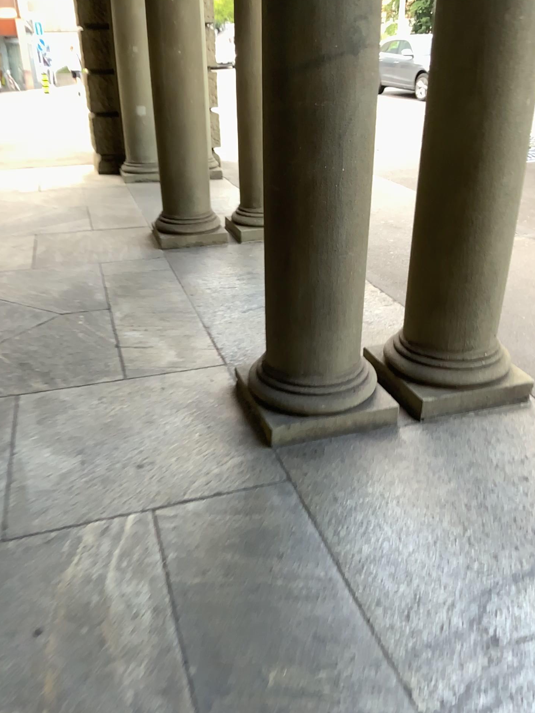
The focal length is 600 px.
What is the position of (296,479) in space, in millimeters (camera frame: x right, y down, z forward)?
(108, 461, 2265)

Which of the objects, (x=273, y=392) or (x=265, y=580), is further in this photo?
(x=273, y=392)

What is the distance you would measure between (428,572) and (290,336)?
1.01 m

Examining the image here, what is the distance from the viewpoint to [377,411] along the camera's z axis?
2.56 metres

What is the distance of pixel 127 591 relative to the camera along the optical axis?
1785mm

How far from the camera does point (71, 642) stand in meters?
1.64

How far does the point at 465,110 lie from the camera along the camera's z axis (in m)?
2.21

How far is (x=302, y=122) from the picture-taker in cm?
203

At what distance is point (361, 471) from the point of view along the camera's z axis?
2.32 m

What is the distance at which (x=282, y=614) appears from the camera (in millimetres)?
1714

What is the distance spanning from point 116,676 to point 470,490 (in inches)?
53.3

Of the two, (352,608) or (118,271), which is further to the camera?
(118,271)

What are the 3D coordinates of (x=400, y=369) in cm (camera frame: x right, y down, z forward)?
(60, 6, 273)

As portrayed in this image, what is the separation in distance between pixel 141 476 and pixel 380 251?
299 centimetres

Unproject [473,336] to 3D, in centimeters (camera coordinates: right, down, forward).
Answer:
(89, -9, 260)

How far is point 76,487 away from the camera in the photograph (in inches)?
87.4

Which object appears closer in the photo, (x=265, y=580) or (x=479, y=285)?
(x=265, y=580)

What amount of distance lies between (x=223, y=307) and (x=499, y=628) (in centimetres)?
254

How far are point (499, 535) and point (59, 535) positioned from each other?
1.45 meters

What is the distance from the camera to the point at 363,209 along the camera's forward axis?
2.21 meters

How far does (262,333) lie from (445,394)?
3.64 feet

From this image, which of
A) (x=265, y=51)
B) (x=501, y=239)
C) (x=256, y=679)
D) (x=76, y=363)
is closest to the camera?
(x=256, y=679)

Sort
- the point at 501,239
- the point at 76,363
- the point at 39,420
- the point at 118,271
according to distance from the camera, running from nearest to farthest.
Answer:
1. the point at 501,239
2. the point at 39,420
3. the point at 76,363
4. the point at 118,271
